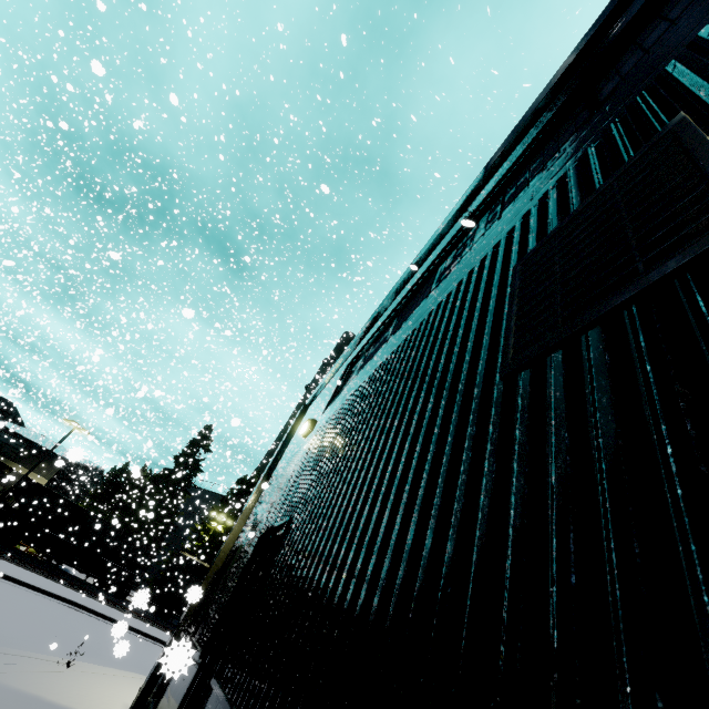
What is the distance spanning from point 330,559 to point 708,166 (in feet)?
8.98

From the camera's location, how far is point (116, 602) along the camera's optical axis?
2602cm

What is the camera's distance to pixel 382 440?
284cm

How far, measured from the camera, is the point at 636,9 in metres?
3.24

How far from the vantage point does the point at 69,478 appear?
38469mm

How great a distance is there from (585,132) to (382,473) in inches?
114

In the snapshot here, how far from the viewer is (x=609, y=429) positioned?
1035 mm

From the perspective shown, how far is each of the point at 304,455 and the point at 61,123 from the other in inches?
350

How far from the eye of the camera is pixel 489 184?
4.94 metres

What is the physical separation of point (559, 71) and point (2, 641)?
54.1ft

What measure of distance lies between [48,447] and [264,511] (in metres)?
43.3

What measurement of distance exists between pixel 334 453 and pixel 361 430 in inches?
29.7

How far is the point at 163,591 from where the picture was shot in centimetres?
3080

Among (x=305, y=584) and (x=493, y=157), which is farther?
(x=493, y=157)

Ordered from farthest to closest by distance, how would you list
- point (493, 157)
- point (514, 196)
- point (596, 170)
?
point (493, 157), point (514, 196), point (596, 170)

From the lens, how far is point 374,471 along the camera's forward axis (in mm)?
2604

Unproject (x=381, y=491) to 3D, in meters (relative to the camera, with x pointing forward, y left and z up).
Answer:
(2.29, -0.18, -0.88)

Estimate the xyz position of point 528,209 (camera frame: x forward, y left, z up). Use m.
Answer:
(2.79, -1.37, 1.14)

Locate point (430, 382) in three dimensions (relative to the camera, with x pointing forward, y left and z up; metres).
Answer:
(2.60, -0.56, -0.21)

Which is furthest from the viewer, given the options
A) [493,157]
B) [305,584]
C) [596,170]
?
[493,157]

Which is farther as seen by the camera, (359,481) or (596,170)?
(359,481)

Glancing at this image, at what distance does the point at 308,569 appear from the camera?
2701 millimetres

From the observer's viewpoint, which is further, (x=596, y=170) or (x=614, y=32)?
(x=614, y=32)
